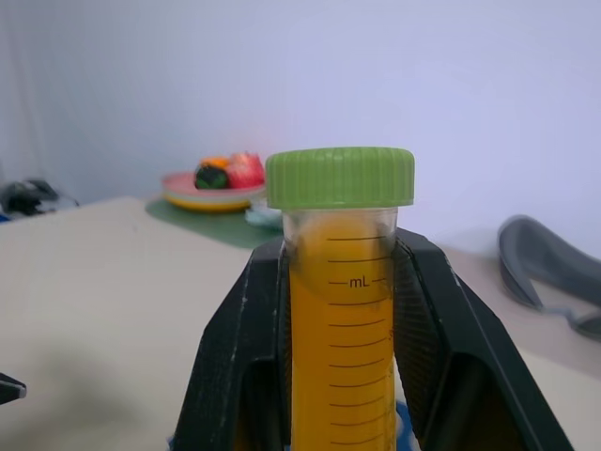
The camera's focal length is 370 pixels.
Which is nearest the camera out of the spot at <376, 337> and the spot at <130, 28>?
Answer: Between the spot at <376, 337> and the spot at <130, 28>, the one closer to the camera is the spot at <376, 337>.
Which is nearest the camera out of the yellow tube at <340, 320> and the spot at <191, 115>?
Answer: Between the yellow tube at <340, 320> and the spot at <191, 115>, the one closer to the camera is the yellow tube at <340, 320>.
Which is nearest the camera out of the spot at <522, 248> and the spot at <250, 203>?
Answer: Between the spot at <522, 248> and the spot at <250, 203>, the one closer to the camera is the spot at <522, 248>.
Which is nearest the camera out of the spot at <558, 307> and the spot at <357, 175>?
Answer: Between the spot at <558, 307> and the spot at <357, 175>, the one closer to the camera is the spot at <357, 175>.
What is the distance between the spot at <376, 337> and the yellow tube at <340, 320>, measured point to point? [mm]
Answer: In the real scene, the spot at <376, 337> and the yellow tube at <340, 320> are separated by 10 millimetres, point to point.
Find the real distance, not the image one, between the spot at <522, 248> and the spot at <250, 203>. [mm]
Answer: The estimated distance from the spot at <250, 203> to the spot at <522, 248> is 420 millimetres.
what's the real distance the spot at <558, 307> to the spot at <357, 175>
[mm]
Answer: The distance separating the spot at <558, 307> and the spot at <357, 175> is roughly 440 millimetres.
